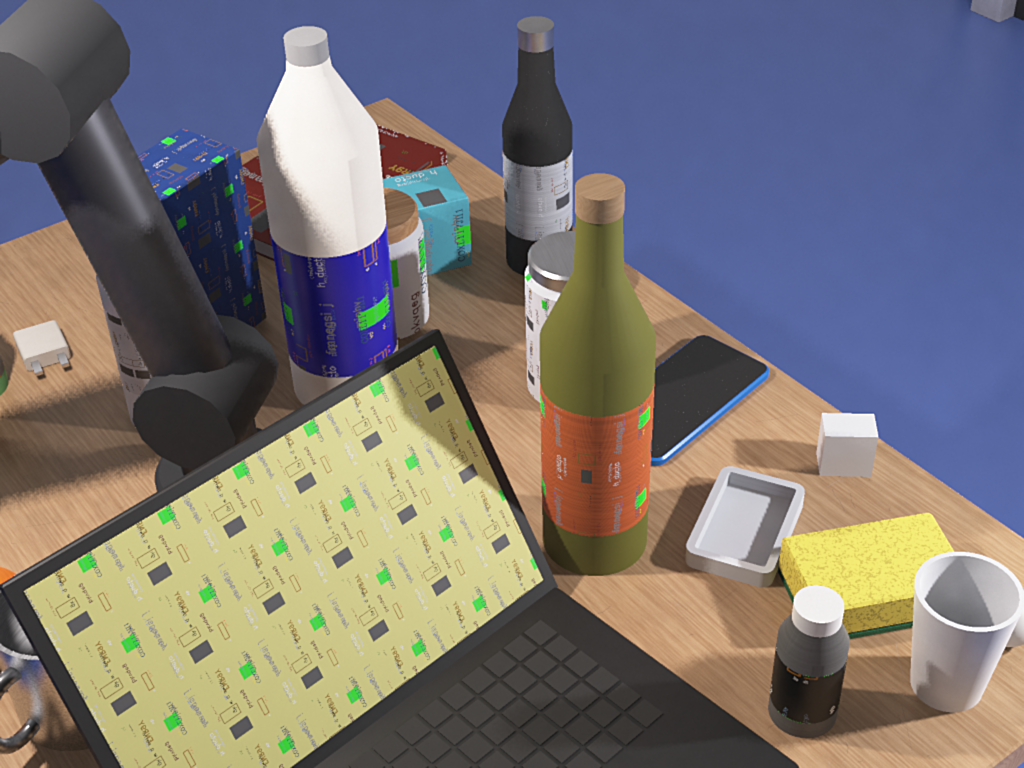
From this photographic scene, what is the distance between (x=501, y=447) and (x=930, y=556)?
0.336m

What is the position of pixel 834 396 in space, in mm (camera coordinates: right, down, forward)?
(556, 22, 2620)

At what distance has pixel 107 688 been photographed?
0.873 m

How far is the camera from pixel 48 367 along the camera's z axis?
127.6 cm

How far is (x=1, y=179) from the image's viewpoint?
3228 mm

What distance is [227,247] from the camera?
124.2 cm

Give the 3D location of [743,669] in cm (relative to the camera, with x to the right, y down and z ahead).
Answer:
(15.4, 19.0, 101.1)

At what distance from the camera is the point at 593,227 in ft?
3.011

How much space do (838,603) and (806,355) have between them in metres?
1.828

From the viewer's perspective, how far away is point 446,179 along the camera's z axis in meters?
1.352

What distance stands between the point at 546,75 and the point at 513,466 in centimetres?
32.8

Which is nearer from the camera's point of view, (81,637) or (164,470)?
(81,637)

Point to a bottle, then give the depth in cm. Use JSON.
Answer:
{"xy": [326, 221], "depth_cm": 110.0}

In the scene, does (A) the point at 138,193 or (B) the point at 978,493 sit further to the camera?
(B) the point at 978,493

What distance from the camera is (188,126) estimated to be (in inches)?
133.07

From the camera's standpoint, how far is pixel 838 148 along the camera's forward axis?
324.2 cm

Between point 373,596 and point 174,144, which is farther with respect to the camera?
point 174,144

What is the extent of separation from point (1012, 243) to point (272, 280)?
1.996 m
